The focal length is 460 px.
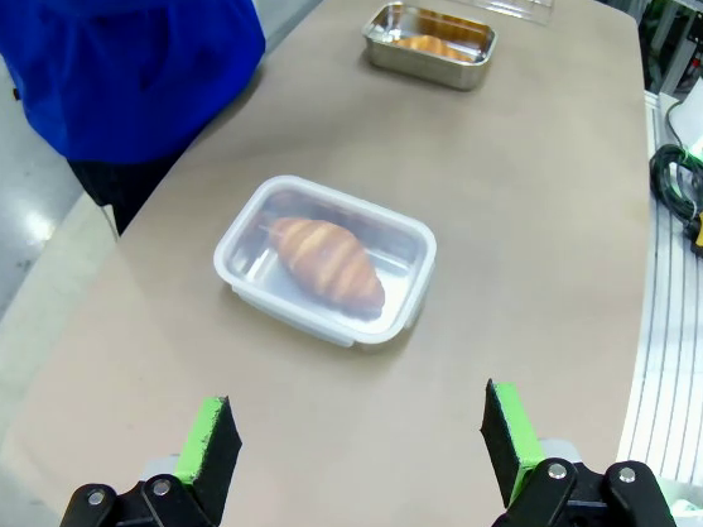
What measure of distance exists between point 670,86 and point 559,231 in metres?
1.606

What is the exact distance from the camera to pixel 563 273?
1.547 feet

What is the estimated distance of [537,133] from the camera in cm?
57.5

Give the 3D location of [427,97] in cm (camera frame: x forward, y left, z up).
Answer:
(60.8, -10.6, 23.1)

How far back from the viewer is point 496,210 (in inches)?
20.21

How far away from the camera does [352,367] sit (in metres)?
0.427

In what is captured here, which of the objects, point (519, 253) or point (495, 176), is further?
point (495, 176)

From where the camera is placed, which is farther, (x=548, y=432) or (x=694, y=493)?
(x=694, y=493)

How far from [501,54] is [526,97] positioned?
11.0 cm

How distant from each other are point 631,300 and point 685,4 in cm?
125.7

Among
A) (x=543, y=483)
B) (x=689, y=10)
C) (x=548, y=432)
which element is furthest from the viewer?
(x=689, y=10)

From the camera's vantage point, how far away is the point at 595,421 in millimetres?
390

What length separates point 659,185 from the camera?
2.228 feet

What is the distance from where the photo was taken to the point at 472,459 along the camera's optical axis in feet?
1.246

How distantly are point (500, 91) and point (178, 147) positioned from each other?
0.462 m

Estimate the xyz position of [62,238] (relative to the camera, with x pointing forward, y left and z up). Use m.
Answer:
(1.587, 1.159, 0.103)

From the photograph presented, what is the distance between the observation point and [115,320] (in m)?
0.454

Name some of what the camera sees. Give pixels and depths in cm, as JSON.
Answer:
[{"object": "lidded container", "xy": [326, 262], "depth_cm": 43.2}]
